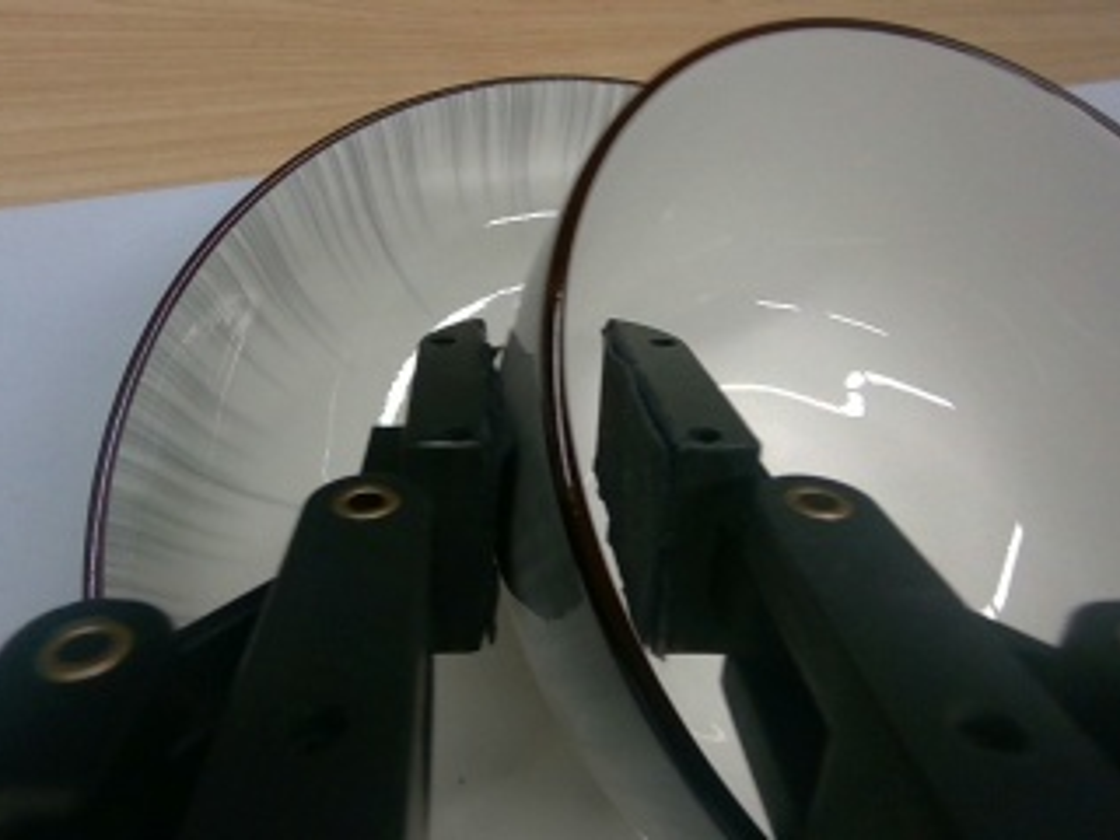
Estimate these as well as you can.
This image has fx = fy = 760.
[request] If you cut the picture in two and binned the half with the part of the plate @ <281, 351>, which half, right or left, did you bin?
[reply] left
[request] What sign is the plate @ <281, 351>'s horizontal offset from centre if rightward counts as positive, negative or positive?
[reply] negative
